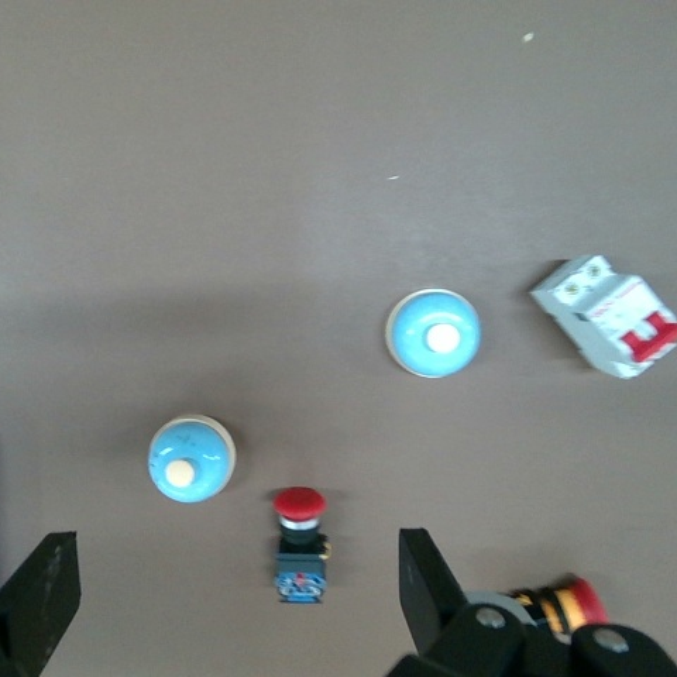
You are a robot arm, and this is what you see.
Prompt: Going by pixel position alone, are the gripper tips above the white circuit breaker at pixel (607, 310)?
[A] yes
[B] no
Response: B

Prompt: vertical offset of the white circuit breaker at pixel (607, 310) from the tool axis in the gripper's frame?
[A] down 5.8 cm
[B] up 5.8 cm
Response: B

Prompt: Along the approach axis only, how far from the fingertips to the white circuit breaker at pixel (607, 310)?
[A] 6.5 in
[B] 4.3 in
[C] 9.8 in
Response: A

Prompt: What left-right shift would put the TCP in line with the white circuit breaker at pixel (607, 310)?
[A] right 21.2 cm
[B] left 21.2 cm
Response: A

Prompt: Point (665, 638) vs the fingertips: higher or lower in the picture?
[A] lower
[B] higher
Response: A

